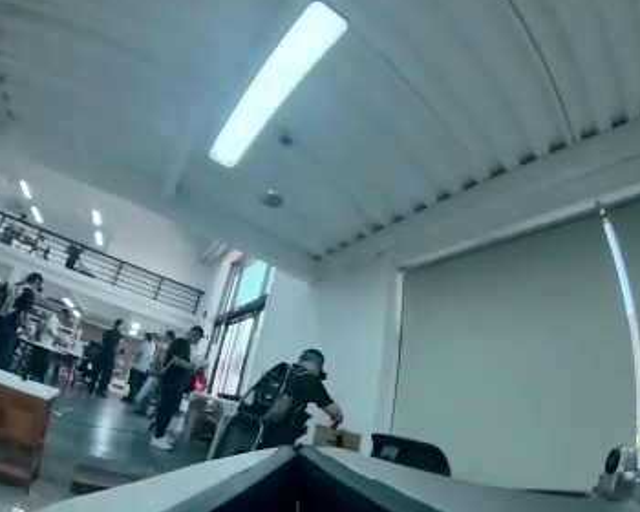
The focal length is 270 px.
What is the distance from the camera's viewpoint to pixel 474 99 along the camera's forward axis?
5.273 ft

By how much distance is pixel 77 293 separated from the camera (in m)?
3.315

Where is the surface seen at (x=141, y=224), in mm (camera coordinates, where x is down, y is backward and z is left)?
(-570, -3679, 2632)

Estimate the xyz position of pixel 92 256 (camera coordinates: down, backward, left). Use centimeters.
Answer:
(-12.5, -341.5, 342.3)

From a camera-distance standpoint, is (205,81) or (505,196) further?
(505,196)

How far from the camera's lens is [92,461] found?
57.14 inches

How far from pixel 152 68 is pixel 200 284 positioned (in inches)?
126.60

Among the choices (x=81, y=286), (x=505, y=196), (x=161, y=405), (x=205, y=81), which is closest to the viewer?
(x=205, y=81)

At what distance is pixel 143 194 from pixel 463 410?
3364mm

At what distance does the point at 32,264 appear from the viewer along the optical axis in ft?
9.704

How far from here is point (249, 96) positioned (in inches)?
56.18

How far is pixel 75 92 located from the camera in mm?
1623

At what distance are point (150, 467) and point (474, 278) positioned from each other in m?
3.279

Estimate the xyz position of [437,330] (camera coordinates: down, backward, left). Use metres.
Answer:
(0.578, -2.152, -0.979)

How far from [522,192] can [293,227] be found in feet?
7.033

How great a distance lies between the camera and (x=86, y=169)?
215.8 centimetres

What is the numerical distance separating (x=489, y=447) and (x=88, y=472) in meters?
3.026

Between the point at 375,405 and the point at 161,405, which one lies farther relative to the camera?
the point at 161,405

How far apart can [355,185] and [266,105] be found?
1.147 metres

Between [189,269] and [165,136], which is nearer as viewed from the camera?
[165,136]

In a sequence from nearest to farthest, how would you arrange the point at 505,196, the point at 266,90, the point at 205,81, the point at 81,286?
the point at 266,90 → the point at 205,81 → the point at 505,196 → the point at 81,286

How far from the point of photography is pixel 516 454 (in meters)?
1.302

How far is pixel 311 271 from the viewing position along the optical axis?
11.169 feet
